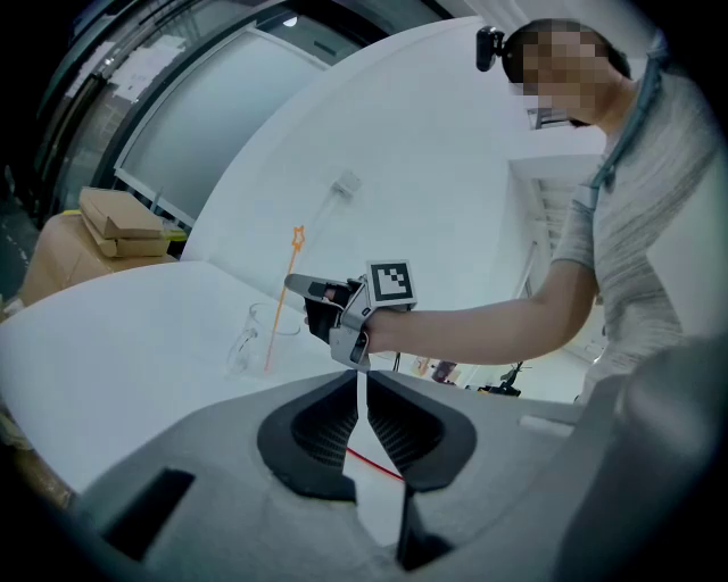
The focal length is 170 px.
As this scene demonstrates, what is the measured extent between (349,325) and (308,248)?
471 millimetres

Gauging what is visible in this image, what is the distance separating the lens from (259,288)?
564mm

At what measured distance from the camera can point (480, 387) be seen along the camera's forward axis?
2.484 meters

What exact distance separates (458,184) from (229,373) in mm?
1158

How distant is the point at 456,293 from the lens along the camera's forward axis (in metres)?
1.027

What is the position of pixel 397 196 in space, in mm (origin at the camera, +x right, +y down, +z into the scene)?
(141, -396, 679)

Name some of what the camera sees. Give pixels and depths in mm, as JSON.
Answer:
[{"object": "cup", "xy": [253, 335], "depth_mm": 196}]

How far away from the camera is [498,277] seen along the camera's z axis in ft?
4.077

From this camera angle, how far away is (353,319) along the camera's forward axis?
0.692ft

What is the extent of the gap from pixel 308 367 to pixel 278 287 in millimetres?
371

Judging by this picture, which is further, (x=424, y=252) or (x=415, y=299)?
(x=424, y=252)

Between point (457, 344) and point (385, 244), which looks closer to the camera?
point (457, 344)

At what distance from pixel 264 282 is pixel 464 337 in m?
0.618

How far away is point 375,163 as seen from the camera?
0.601m

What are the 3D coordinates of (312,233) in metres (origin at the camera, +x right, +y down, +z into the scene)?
(-0.191, -0.199, 0.594)

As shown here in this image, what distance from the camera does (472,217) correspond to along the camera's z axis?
900 mm

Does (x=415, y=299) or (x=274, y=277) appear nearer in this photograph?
(x=415, y=299)

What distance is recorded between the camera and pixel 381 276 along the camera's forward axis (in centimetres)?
22.2
